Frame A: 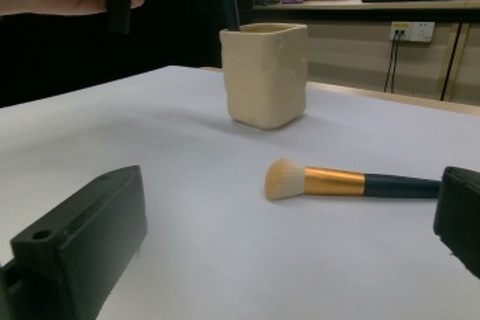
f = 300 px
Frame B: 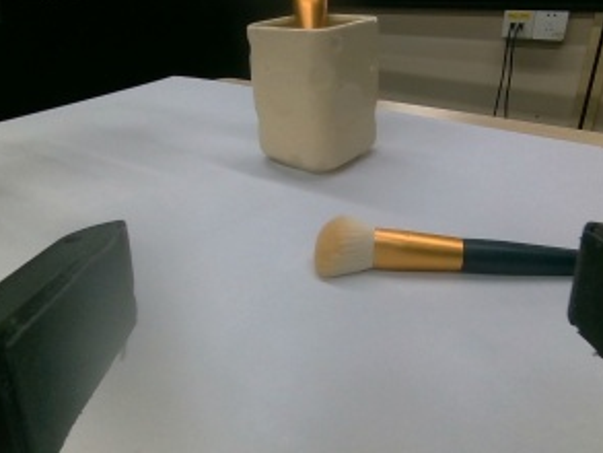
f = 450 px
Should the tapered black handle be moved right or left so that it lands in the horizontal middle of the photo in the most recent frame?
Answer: left
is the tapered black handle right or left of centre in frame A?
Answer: right
